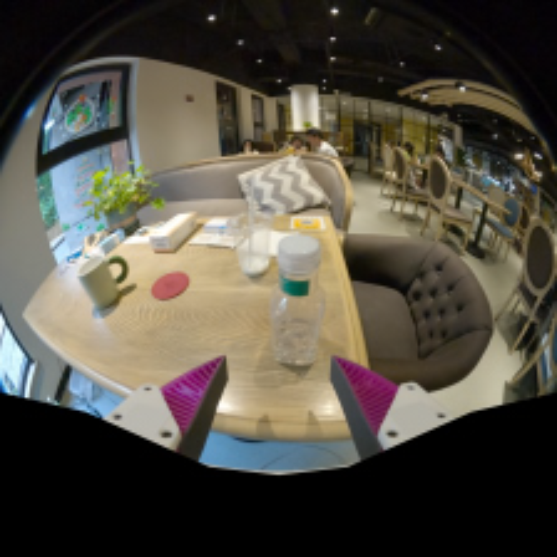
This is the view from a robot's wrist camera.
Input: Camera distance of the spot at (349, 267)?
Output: 80.8 cm
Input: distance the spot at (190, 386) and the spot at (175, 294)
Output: 32.4 cm
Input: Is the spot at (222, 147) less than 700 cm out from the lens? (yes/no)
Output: Yes
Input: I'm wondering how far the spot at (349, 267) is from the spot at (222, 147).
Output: 391.7 cm
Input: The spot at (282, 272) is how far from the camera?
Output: 20.3 cm
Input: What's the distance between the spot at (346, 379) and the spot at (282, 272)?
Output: 11.5 cm
